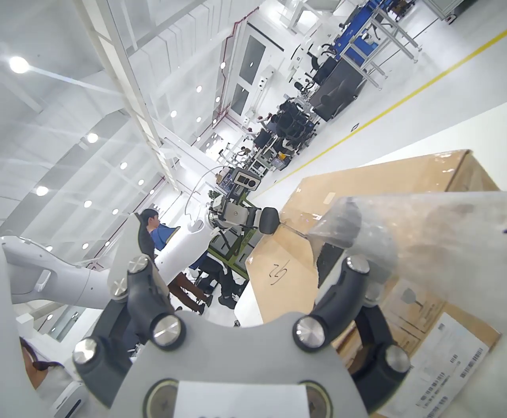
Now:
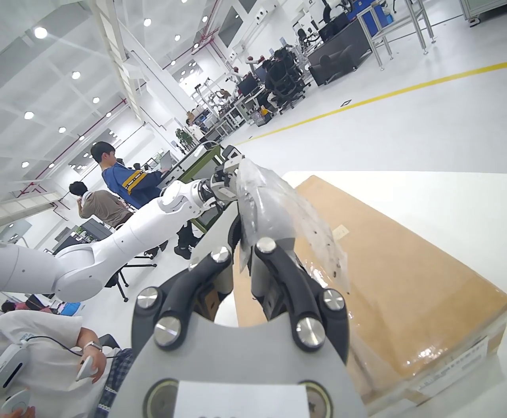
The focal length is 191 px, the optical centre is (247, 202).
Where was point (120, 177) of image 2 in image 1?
[164, 236]
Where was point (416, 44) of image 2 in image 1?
[405, 58]
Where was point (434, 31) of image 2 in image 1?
[417, 41]
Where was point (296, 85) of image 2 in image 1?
[305, 126]
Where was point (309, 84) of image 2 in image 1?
[318, 122]
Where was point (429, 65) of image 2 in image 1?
[423, 69]
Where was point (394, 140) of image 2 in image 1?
[410, 144]
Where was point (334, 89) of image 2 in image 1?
[342, 119]
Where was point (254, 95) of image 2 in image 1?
[270, 145]
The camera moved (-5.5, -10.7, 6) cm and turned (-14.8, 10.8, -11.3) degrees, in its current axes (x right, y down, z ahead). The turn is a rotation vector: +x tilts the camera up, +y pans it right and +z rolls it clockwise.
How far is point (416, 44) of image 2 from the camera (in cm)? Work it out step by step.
In image 1: (405, 58)
Lens distortion: too large to triangulate
Depth ≈ 218.3 cm
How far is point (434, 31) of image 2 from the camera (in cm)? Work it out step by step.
In image 1: (417, 41)
Lens distortion: too large to triangulate
Depth ≈ 208.4 cm
